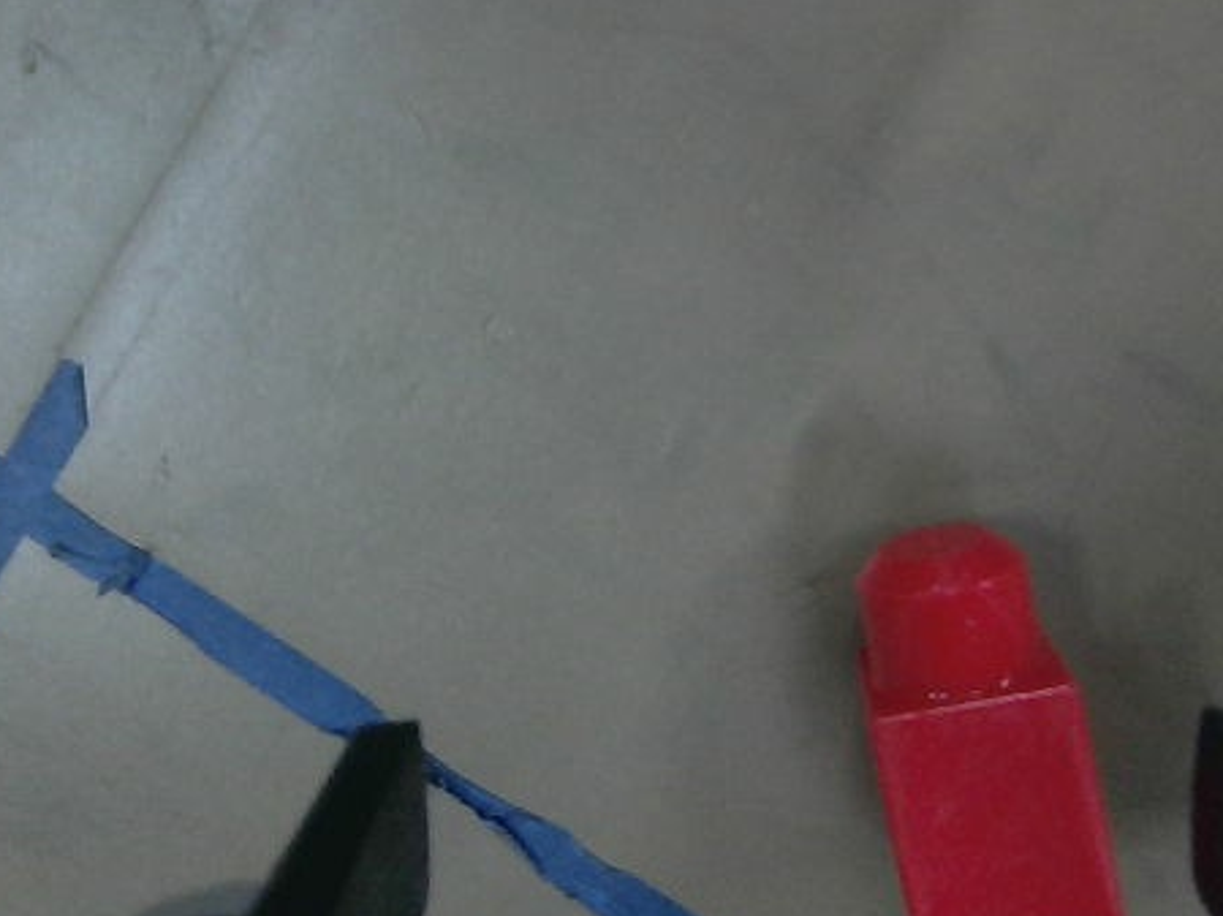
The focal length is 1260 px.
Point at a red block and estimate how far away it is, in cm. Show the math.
Pixel: (996, 819)
Opposite edges: (876, 754), (1082, 714)
Span in pixels = sqrt((1082 - 876)^2 + (754 - 714)^2) = 210 px
Actual span ≈ 3.0 cm
Depth = focal length * actual span / span in pixels = 1260 * 3.0 / 210 = 18.0 cm
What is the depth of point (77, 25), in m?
0.214
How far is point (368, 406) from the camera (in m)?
0.217
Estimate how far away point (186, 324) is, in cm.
21.7
